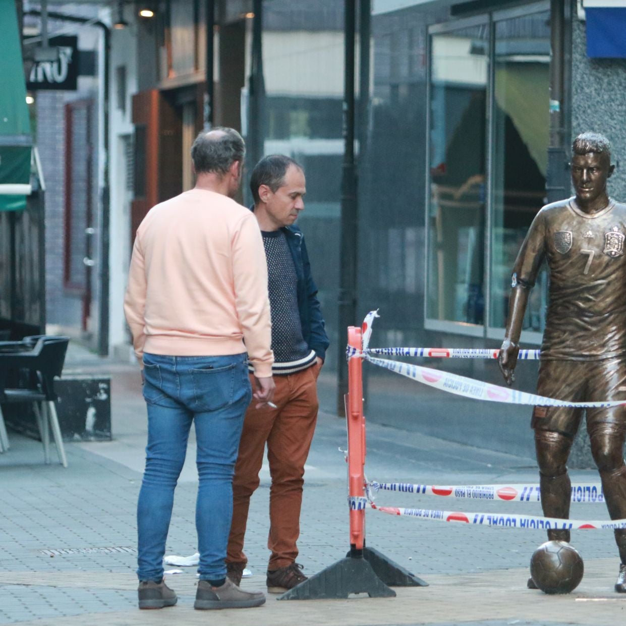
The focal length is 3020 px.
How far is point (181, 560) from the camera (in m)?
14.37
